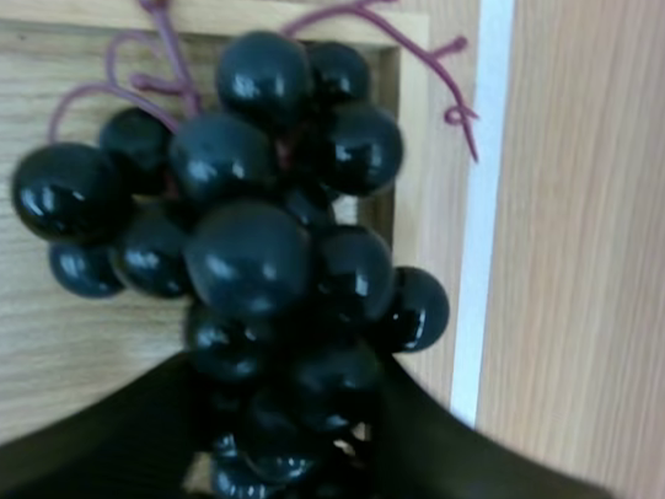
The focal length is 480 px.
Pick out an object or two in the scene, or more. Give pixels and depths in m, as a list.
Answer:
- tray (16, 63): 0.112 m
- grapes (251, 248): 0.076 m

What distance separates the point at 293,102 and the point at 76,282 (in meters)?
0.064

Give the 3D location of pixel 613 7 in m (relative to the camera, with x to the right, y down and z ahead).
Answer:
(0.096, -0.083, 0.159)

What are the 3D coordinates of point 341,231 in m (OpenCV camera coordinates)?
(0.002, -0.003, 0.091)

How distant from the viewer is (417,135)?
12.9 cm

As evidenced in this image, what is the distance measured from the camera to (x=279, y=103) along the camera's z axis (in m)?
0.090

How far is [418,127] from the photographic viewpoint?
128 mm

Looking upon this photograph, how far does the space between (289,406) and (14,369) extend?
3.58 inches

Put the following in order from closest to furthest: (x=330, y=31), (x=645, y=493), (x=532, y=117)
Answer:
1. (x=330, y=31)
2. (x=532, y=117)
3. (x=645, y=493)

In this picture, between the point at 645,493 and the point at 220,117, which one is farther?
the point at 645,493

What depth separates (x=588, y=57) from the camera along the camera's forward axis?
162 millimetres

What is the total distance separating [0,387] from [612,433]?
0.246 m

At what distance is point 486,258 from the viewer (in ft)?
0.573

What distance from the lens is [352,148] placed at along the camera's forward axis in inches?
3.61

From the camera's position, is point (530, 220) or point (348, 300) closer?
point (348, 300)

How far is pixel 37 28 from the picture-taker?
0.107 metres

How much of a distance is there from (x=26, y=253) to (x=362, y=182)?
0.092 meters

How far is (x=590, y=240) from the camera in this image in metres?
0.185
